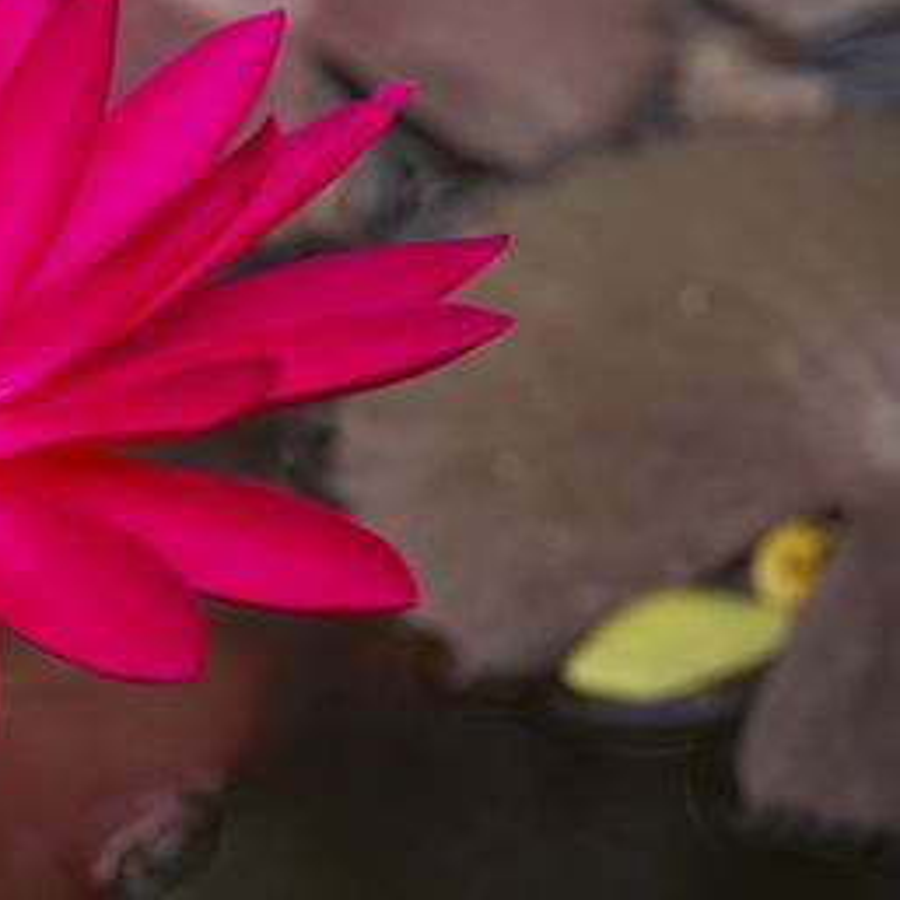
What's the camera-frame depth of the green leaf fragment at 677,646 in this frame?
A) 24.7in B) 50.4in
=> A
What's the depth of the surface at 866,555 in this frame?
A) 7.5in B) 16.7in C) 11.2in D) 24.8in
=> D
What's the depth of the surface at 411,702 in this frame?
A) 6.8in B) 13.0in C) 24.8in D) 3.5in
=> C
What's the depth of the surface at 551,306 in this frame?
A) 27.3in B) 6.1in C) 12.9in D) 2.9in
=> A
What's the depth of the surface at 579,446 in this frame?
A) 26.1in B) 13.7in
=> A
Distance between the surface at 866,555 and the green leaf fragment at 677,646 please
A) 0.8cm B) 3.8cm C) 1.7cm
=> B
